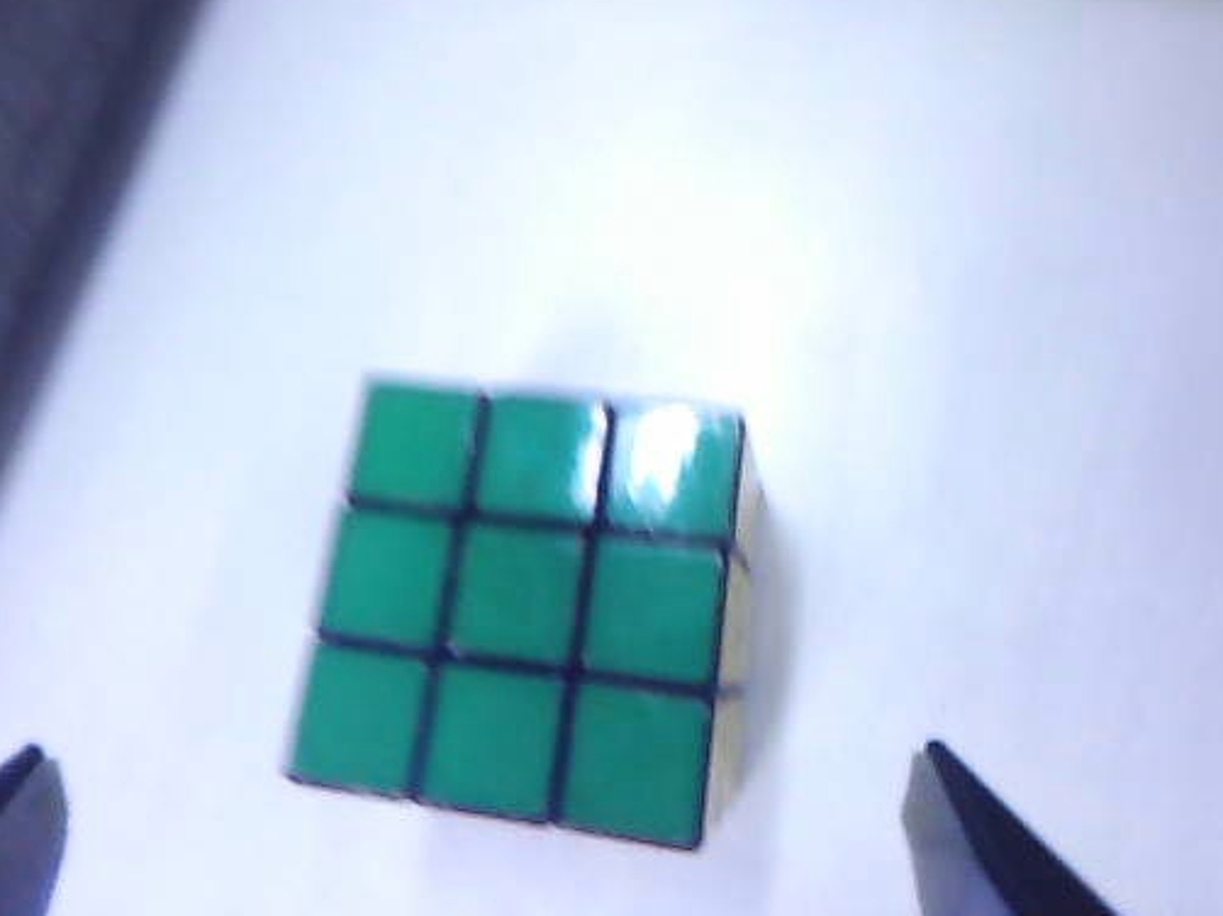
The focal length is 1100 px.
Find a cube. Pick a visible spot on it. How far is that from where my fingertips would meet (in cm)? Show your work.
Where the fingertips would meet: pixel (485, 761), depth: about 9.6 cm
Cube: pixel (534, 632), depth: about 15.0 cm
Forward = object depth - fingertip depth = 15.0 - 9.6 = 5.4 cm
Right of the fingertips: about 0.2 cm
Down from the fingertips: about 0.4 cm
Total distance = sqrt(forward^2 + right^2 + down^2) = sqrt(5.4^2 + 0.2^2 + 0.4^2) = 5.4 cm
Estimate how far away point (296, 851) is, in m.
0.20
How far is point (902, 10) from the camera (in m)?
0.23
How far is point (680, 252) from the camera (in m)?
0.22
